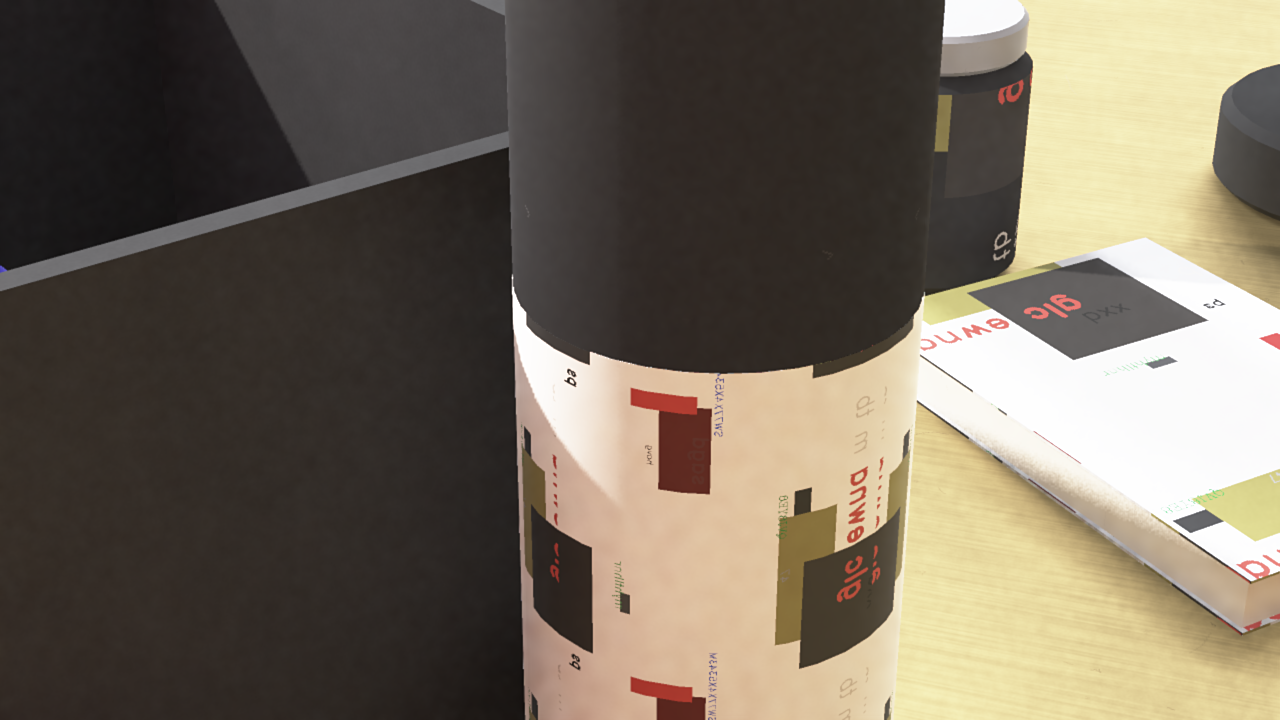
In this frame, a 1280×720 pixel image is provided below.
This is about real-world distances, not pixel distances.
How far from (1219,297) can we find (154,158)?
385 mm

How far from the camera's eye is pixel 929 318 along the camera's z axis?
73.2cm

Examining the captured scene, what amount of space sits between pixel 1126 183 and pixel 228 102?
38.9 centimetres

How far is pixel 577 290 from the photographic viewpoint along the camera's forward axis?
41.4 cm

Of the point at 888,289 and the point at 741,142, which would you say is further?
the point at 888,289

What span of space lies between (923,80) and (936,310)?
13.35 inches

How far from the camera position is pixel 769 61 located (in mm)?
380

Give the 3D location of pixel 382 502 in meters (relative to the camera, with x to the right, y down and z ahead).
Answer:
(-0.060, 0.033, 0.490)

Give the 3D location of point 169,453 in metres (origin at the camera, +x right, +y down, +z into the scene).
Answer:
(-0.100, 0.020, 0.447)

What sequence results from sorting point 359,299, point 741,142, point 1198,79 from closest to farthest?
point 741,142 → point 359,299 → point 1198,79

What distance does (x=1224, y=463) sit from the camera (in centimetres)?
64.6

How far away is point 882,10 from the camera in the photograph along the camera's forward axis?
386mm

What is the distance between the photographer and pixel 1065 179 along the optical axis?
2.918 ft

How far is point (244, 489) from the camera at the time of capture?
46.3 cm

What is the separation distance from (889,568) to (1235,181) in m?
0.465

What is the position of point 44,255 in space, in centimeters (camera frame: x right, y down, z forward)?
(-21.0, -3.7, 74.0)

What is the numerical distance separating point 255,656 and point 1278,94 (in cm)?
56.4

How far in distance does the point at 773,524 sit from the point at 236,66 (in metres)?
0.335

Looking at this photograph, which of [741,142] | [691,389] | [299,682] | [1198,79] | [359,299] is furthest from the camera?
[1198,79]

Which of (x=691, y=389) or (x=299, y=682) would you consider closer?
(x=691, y=389)

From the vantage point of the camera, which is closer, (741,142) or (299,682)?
(741,142)

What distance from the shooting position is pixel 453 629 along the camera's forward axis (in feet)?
1.707

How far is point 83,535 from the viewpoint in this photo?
0.441m
